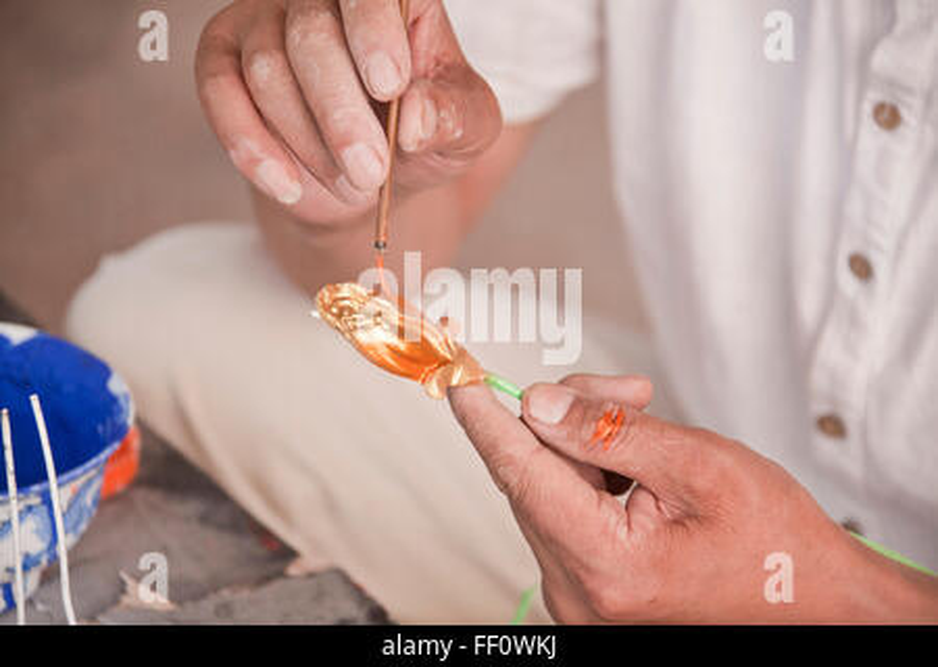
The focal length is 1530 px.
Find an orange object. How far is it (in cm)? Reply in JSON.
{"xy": [397, 338], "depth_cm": 52.2}
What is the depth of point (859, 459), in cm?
63.9
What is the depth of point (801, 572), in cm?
52.5
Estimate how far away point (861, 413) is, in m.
0.629
